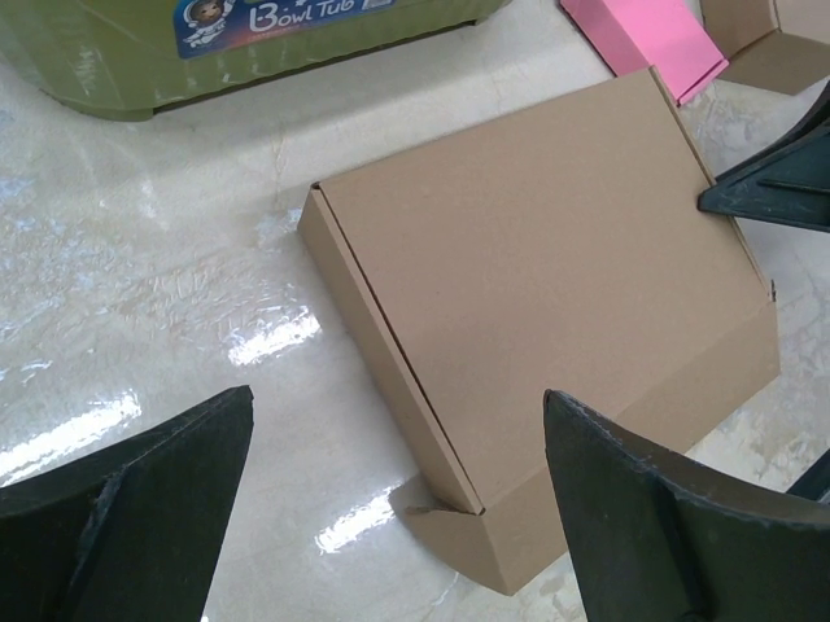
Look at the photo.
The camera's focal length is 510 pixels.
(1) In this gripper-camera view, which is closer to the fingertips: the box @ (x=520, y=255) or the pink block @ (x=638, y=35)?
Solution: the box
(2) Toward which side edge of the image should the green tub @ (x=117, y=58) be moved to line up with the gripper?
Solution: right
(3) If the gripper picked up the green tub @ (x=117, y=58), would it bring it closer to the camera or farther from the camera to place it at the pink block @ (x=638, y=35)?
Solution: farther
